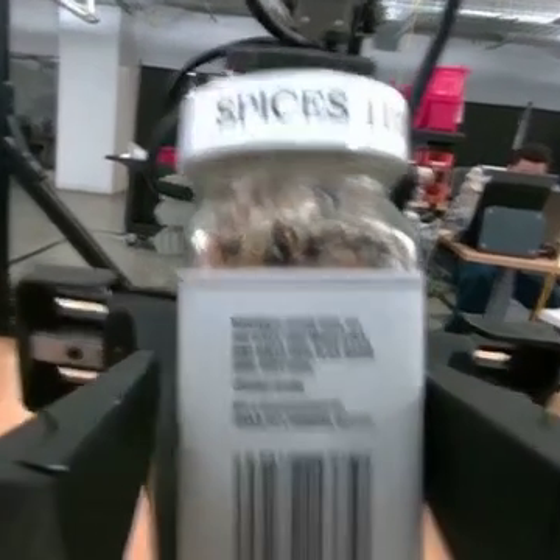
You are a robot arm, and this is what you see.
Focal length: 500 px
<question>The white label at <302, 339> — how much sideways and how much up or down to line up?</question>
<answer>Right by 0.002 m; up by 0.019 m.</answer>
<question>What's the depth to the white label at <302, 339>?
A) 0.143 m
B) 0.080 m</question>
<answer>B)</answer>
